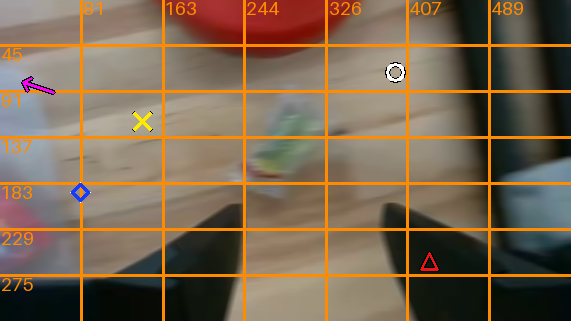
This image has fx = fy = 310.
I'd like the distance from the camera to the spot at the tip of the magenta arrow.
7.1 in

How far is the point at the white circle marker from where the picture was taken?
7.9 in

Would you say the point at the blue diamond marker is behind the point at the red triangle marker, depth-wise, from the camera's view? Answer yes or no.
Yes

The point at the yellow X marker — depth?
7.4 in

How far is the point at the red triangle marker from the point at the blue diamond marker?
7.7 in

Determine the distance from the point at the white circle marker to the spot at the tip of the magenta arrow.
9.0 in

